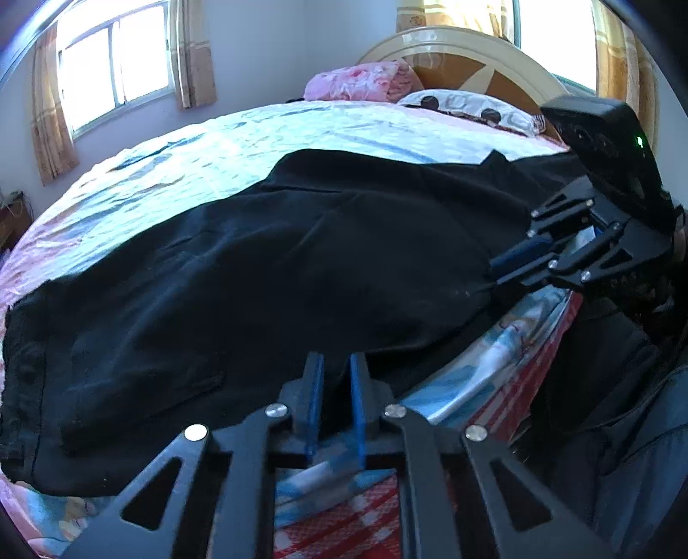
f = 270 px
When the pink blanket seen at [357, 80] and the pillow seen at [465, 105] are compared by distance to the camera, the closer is the pillow.
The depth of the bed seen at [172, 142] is 61 centimeters.
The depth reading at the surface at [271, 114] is 82 centimeters.
